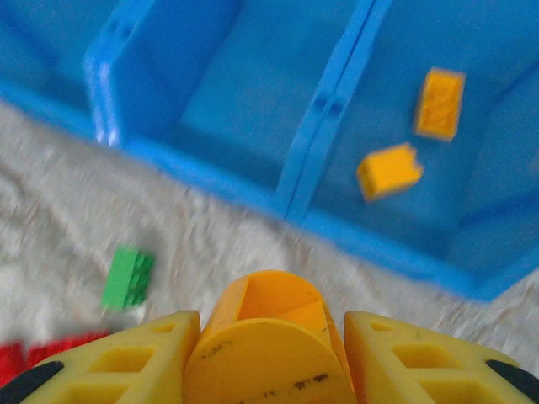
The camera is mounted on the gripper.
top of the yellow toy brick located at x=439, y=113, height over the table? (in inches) roughly 1.1 inches
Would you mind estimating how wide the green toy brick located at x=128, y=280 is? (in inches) roughly 1.3 inches
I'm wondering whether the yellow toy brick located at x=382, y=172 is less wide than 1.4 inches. no
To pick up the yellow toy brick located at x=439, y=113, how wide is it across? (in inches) roughly 1.4 inches
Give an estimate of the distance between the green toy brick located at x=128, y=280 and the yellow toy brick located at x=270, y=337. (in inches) roughly 8.7 inches
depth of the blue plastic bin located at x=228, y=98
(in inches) roughly 13.0 inches
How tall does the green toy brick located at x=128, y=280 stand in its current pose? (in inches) roughly 1.2 inches
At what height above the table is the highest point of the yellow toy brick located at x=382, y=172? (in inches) roughly 1.5 inches
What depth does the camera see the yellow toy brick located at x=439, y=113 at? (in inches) roughly 11.6 inches
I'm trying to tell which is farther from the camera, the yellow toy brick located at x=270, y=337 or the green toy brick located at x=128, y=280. the green toy brick
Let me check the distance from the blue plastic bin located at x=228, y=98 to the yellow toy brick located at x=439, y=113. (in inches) roughly 7.8 inches
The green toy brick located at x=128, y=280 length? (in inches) roughly 1.8 inches
